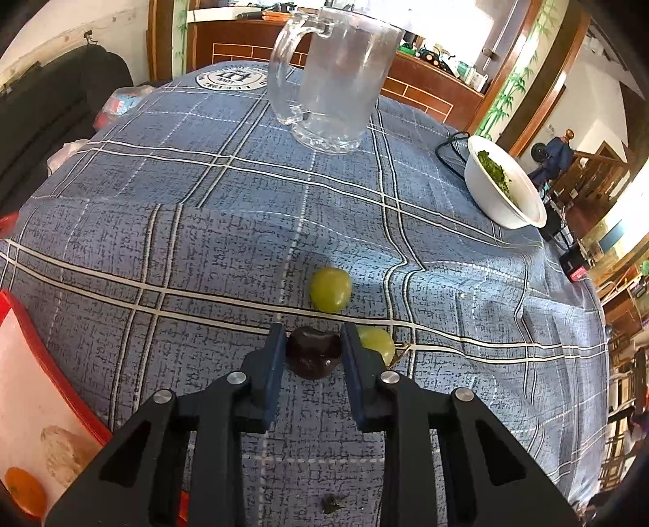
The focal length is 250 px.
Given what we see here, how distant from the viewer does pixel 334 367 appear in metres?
0.119

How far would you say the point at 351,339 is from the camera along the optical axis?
0.103m

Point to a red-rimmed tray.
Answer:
(52,365)

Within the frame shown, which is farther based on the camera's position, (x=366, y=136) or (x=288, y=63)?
(x=366, y=136)

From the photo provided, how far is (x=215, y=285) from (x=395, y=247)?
4.79 inches

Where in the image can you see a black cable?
(438, 153)

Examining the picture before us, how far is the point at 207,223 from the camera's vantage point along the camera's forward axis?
0.135m

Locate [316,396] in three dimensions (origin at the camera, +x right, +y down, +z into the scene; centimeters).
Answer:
(0.2, 6.9, 12.0)

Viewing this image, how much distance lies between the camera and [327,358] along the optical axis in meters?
0.115

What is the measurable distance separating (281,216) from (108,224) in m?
0.115

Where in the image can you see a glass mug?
(336, 77)

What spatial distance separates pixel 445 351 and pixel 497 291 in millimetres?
95

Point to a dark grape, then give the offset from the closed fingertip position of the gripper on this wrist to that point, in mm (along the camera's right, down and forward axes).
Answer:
(313, 354), offset (1, 7, -16)

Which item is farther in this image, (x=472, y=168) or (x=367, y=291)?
(x=472, y=168)

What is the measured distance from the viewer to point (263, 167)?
202mm

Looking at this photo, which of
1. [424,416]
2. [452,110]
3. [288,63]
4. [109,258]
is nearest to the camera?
[424,416]

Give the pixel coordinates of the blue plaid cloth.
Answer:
(226, 227)

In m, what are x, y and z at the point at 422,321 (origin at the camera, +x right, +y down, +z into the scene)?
(0.075, 0.037, 0.155)

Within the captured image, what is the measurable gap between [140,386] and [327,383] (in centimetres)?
10.3

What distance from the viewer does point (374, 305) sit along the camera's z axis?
153mm

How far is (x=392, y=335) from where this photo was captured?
0.145 metres

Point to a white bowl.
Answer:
(501, 191)

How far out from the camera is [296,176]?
20.4cm
